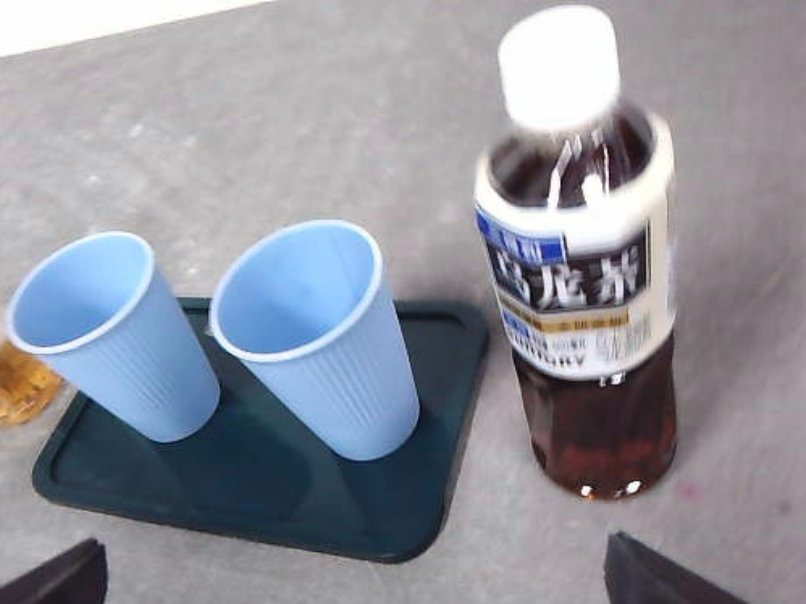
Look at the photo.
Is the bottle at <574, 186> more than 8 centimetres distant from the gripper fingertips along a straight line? Yes.
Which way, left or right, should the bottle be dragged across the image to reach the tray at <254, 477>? Left.
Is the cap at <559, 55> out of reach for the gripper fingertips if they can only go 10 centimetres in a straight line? Yes.
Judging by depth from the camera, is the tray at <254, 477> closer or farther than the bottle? Farther.
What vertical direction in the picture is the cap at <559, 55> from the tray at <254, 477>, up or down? Up.
